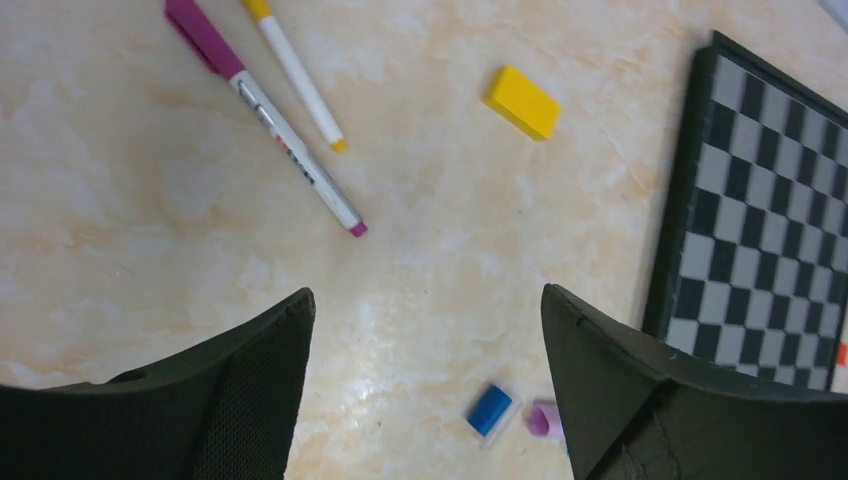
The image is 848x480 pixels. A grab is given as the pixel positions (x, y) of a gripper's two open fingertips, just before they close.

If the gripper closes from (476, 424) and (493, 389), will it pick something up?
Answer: No

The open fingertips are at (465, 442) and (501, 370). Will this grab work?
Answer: Yes

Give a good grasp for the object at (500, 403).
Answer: [[463, 440], [507, 375]]

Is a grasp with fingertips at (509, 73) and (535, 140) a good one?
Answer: No

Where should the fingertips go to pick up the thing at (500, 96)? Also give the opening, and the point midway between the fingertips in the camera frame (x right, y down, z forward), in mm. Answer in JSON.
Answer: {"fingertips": [[505, 136], [533, 74]], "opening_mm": 47, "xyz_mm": [58, -88, 284]}

